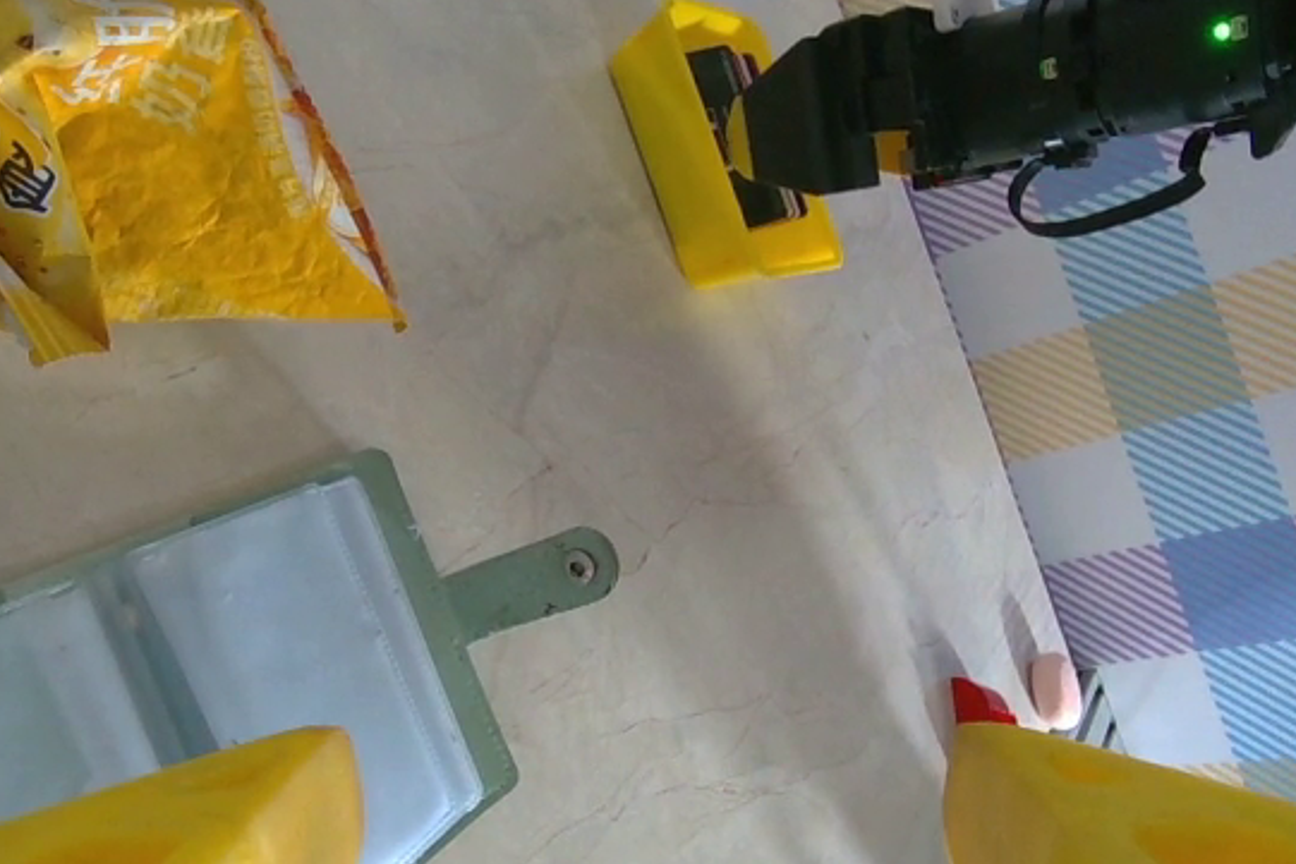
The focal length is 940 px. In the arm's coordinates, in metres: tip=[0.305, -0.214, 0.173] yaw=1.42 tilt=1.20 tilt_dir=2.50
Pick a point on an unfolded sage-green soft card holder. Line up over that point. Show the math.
Unfolded sage-green soft card holder: at (250, 661)
Where the gripper would land: (34, 861)
Offset right in the image ≈ 0.030 m
Offset up in the image ≈ 0.042 m
Image right, in the arm's axes = (cos(yaw), sin(yaw)) = (cos(1.42), sin(1.42)) = (0.150, 0.989)
Image up, in the arm's axes = (-sin(yaw), cos(yaw)) = (-0.989, 0.150)
Move = offset right × image right + offset up × image up = 0.030 × (0.150, 0.989) + 0.042 × (-0.989, 0.150) = (-0.037, 0.036) m
Goal = tip + move = (0.305, -0.214) + (-0.037, 0.036) = (0.268, -0.178) m
Distance to move = √((-0.037)² + 0.036²) = 0.052 m
Lined up to begin with (within 0.02 m)? 0.052 ≥ 0.02, so no
